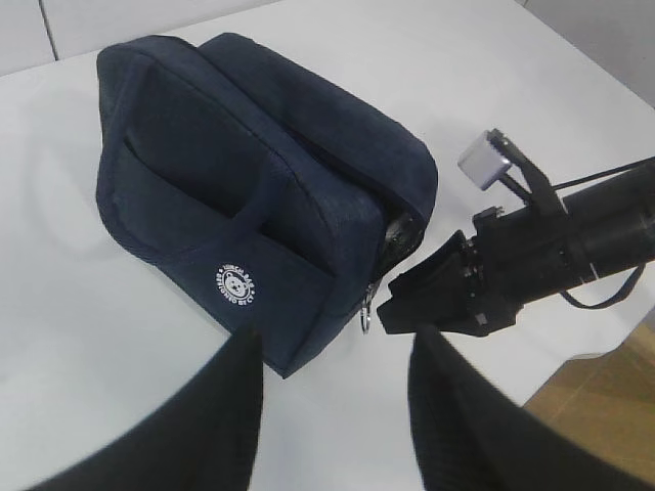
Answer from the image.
Prompt: Looking at the image, is the navy lunch bag at 235,174 situated on the gripper's left or right?
Response: Left

Prompt: Is the gripper going to be short of the navy lunch bag at 235,174 even after moving 30 cm in the direction it points? Return a boolean.
Response: False

